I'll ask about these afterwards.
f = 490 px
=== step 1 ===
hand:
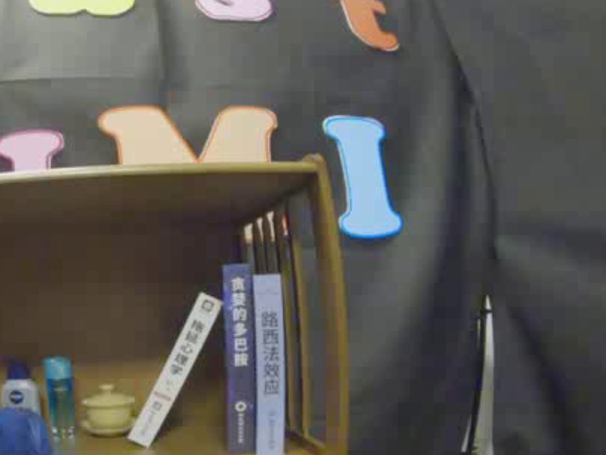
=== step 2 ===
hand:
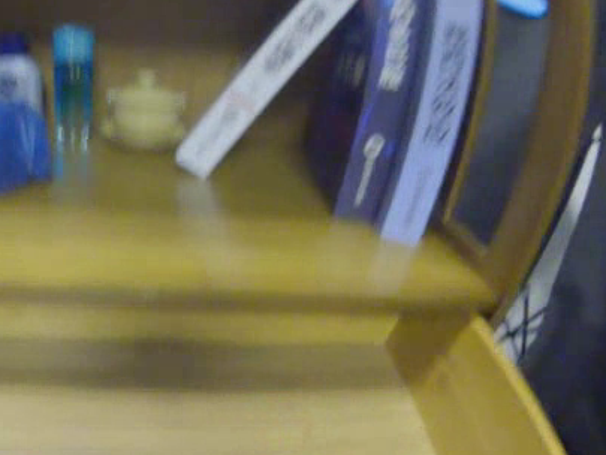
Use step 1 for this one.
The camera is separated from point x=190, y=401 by 77.0 centimeters.
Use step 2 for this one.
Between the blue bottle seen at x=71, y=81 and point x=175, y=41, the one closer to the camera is the blue bottle seen at x=71, y=81.
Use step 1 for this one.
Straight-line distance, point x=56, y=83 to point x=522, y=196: 113.1 centimeters.
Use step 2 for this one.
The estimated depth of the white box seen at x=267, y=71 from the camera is 39.4 centimeters.
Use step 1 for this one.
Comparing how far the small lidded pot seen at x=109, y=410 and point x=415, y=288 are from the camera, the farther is point x=415, y=288.
